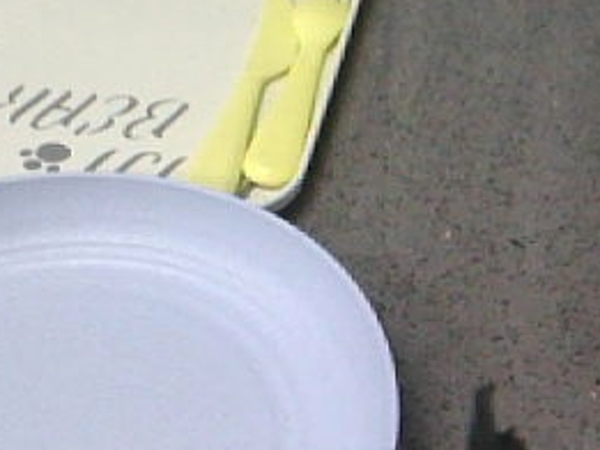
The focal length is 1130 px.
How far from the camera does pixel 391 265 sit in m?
0.430

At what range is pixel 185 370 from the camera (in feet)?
1.290

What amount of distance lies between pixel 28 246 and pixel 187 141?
0.088 metres

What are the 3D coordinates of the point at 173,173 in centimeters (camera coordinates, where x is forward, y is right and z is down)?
(47.0, -5.1, -2.1)

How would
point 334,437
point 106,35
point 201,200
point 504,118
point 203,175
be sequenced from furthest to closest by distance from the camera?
1. point 106,35
2. point 504,118
3. point 203,175
4. point 201,200
5. point 334,437

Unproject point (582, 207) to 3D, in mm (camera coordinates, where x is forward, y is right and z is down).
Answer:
(449, 114, -7)

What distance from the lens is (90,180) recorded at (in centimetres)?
42.3

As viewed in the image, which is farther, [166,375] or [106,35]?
[106,35]

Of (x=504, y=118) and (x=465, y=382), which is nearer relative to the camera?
(x=465, y=382)

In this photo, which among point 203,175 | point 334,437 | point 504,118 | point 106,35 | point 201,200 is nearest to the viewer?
point 334,437

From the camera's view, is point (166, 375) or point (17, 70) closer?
point (166, 375)

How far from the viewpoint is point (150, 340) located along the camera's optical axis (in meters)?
0.403

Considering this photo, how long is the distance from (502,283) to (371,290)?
0.162ft

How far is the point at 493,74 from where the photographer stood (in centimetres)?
52.0

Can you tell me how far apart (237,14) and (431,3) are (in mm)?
97

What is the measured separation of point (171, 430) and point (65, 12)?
259 millimetres

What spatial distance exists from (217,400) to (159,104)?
168 millimetres

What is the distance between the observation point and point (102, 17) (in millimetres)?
557

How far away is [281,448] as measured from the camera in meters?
0.363

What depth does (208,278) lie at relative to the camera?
0.412 meters

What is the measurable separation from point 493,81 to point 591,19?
0.251 feet

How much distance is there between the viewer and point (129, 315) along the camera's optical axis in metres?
0.412

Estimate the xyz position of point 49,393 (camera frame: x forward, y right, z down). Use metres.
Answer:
(0.391, -0.082, 0.056)
